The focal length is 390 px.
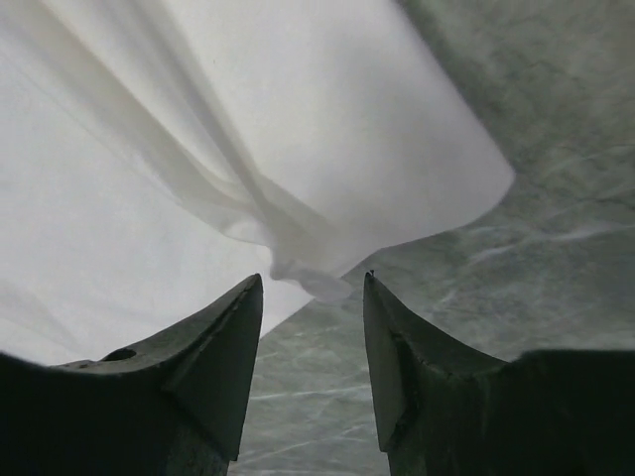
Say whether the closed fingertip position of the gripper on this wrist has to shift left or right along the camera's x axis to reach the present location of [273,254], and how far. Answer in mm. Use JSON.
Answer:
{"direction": "left", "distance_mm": 19}

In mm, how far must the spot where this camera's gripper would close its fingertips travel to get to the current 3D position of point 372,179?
50

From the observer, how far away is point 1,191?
0.164 meters

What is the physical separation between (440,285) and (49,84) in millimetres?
187

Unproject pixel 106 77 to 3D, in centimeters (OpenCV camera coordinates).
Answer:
(-7.7, -5.5, 13.5)

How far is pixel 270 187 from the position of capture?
16.4cm

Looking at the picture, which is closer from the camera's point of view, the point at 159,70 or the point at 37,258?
the point at 159,70

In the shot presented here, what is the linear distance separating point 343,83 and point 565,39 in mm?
75

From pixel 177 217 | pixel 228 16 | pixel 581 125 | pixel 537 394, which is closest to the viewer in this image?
pixel 537 394

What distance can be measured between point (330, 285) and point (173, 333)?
116 mm

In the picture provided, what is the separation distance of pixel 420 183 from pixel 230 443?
0.384ft

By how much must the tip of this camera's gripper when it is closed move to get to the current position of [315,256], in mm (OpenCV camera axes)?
(0, -9, 38)

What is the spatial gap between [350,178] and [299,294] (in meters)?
0.073

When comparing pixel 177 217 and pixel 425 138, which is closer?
pixel 425 138

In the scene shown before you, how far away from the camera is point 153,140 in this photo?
15.0 cm

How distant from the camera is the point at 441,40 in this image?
5.06 inches

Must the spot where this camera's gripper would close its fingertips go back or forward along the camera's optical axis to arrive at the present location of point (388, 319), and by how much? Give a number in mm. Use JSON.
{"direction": "back", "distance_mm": 51}

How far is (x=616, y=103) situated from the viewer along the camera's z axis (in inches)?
5.58

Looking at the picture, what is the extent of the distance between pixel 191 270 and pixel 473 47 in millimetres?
155

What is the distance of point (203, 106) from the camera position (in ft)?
0.466

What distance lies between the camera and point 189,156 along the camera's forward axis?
0.154 m

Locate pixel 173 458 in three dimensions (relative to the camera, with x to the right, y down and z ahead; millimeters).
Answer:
(-28, 40, 70)

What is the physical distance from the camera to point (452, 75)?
0.136m

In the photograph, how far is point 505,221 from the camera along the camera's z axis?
0.576 feet

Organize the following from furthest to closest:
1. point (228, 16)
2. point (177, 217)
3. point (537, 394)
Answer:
point (177, 217) > point (228, 16) > point (537, 394)

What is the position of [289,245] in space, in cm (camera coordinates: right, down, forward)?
(-1.7, 0.4, 18.3)

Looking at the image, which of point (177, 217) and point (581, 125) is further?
point (177, 217)
